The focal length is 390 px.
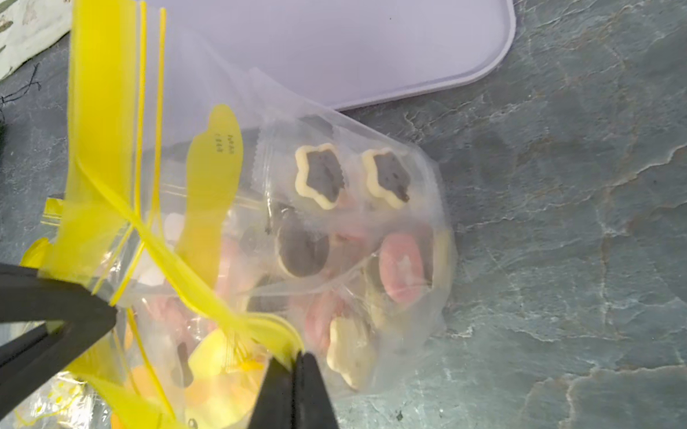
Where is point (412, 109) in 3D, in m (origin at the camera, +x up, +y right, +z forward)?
(0.070, 0.046, 0.273)

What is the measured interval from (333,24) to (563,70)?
0.159 m

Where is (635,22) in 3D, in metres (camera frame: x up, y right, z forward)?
(0.105, 0.167, 0.240)

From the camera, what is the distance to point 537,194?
24.6cm

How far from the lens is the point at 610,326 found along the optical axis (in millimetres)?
231

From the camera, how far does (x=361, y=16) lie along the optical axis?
291 mm

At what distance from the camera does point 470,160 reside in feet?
0.850

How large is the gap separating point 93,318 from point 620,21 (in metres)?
0.307

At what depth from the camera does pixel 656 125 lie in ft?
0.765

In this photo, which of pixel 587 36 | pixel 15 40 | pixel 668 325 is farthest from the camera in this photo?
pixel 15 40

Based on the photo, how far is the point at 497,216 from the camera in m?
0.252

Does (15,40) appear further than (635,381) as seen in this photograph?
Yes

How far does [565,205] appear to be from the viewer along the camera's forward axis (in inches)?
9.53

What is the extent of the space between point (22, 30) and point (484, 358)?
61.0 centimetres

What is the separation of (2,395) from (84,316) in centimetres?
2.8

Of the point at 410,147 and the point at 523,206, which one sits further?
the point at 410,147

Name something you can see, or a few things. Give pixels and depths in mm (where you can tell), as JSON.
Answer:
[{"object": "grey desk", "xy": [632, 122], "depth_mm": 236}, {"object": "cookies", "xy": [322, 175]}]

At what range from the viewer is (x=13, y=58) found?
0.434m
